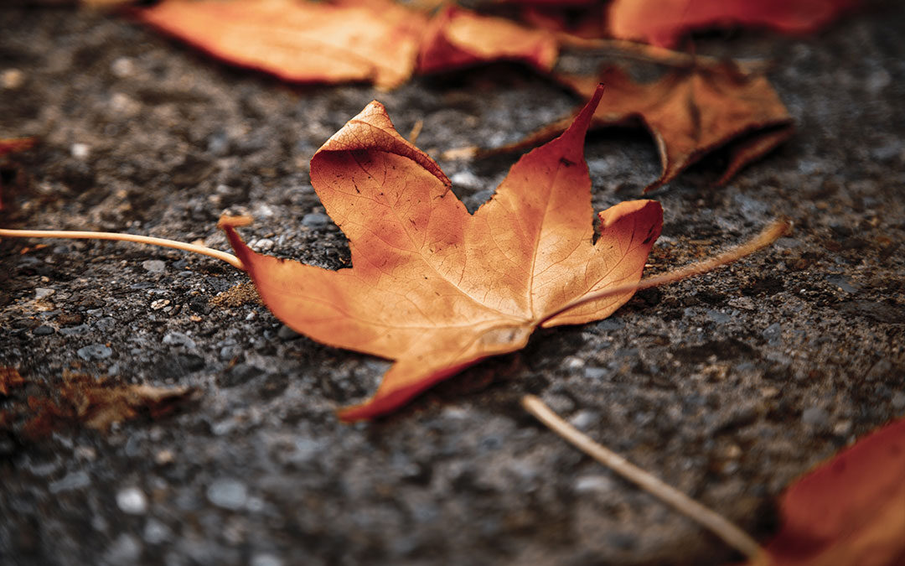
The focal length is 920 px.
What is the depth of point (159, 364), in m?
0.17
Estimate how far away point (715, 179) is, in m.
0.22
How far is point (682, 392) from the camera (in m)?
0.17
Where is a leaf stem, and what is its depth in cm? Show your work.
Position in the image: (686, 271)
Edge pixels: (538, 321), (791, 225)
Apparent span = √((791 - 538)² + (321 - 225)²) = 271 px
Actual span ≈ 5.7 cm
Distance from the camera = focal length · actual span / apparent span = 920 · 5.7 / 271 = 19.4 cm
